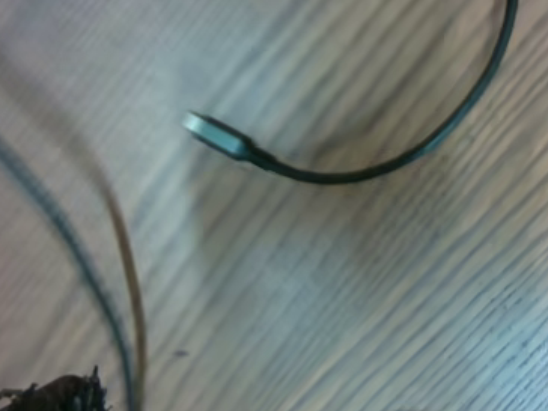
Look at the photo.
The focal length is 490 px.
**Question:** Estimate the distance that separates point column 435, row 193 and point column 112, row 48. In inches, please.
**Answer:** about 6.2 in

**Question:** From the camera's point of view, is point column 200, row 142 more than 20 in away?
**Answer:** no

**Question:** From the camera's point of view, is point column 435, row 193 more than 3.8 in away?
**Answer:** yes

**Question:** From this vantage point, how far off is point column 112, row 48, in inches?
**Answer:** about 8.8 in

